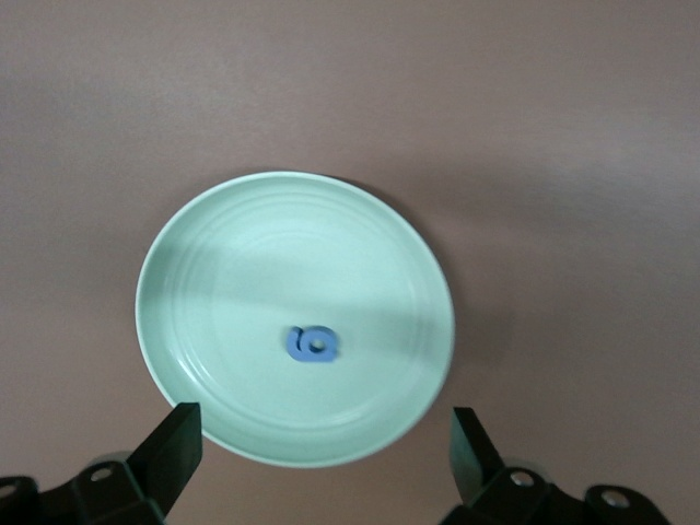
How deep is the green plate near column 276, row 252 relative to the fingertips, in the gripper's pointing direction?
roughly 117 mm
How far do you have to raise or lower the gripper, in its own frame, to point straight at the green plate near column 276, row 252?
up: 62 mm
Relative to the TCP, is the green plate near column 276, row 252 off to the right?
no
